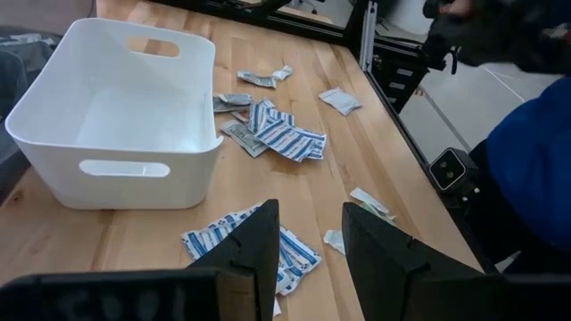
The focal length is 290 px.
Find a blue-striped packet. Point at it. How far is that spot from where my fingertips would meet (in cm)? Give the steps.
Where the fingertips would meet: at (314, 213), depth ≈ 11.0 cm
Blue-striped packet: at (278, 135), depth ≈ 36.3 cm
Ahead = object depth - fingertip depth = 36.3 - 11.0 = 25.3 cm
Right of the fingertips ≈ -2.1 cm
Down from the fingertips ≈ -5.4 cm
Total distance = sqrt(ahead^2 + right^2 + down^2) = sqrt(25.3^2 + (-2.1)^2 + (-5.4)^2) = 26.0 cm
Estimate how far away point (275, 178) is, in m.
0.324
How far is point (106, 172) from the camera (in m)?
0.231
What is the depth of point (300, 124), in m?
0.410
